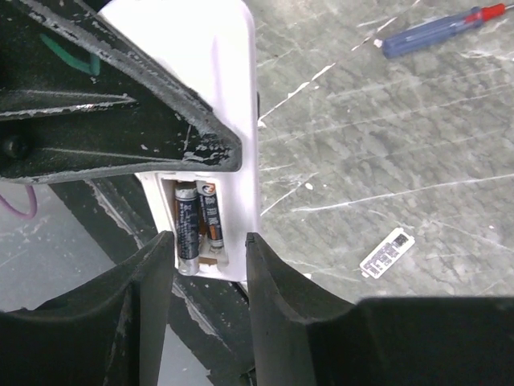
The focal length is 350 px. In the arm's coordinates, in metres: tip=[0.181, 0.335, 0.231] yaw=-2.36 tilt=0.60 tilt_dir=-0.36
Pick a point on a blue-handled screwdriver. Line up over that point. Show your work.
Blue-handled screwdriver: pixel (430, 33)
Where the gripper would land: (208, 234)
Offset right in the picture ~ 0.119 m
Offset up in the picture ~ 0.094 m
Picture right, in the arm's axes = (cos(yaw), sin(yaw)) = (cos(-2.36), sin(-2.36)) = (-0.710, -0.704)
Picture up, in the arm's axes = (-sin(yaw), cos(yaw)) = (0.704, -0.710)
Move = offset right * picture right + offset up * picture up = 0.119 * (-0.710, -0.704) + 0.094 * (0.704, -0.710) = (-0.018, -0.151) m
Goal = tip + move = (0.181, 0.335) + (-0.018, -0.151) = (0.163, 0.184) m
Length of the move = sqrt((-0.018)**2 + (-0.151)**2) = 0.152 m
Lined up to begin with (within 0.02 m)? 0.152 >= 0.02, so no
